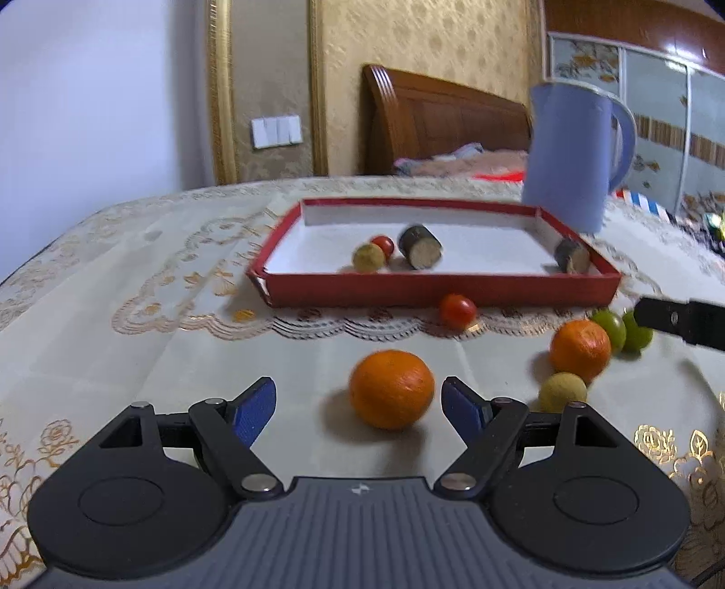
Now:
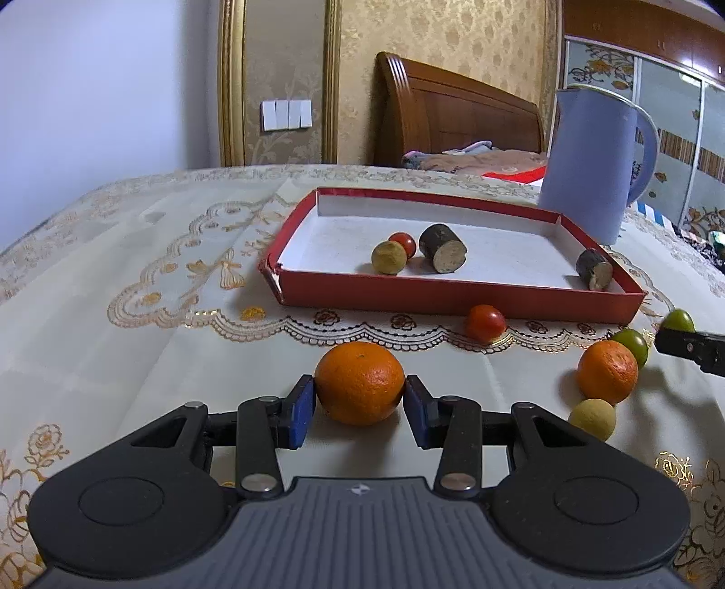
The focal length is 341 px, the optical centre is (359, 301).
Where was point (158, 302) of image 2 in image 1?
[158, 311]
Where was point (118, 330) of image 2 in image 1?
[123, 337]
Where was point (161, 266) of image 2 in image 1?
[161, 279]
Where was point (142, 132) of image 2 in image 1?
[138, 155]
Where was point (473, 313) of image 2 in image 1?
[444, 303]
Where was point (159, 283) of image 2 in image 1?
[159, 295]
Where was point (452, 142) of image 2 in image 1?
[441, 147]
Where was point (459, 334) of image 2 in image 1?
[433, 323]
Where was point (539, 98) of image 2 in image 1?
[527, 98]
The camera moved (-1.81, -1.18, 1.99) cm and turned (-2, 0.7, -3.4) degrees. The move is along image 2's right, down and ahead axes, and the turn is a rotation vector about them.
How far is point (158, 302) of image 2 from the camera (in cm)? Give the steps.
Match in image 1: (158, 311)
Lens distortion: too large to triangulate
Estimated depth ≈ 24.0 cm
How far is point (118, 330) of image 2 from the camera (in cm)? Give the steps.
Match in image 1: (123, 337)
Lens distortion: too large to triangulate
Estimated depth ≈ 20.8 cm
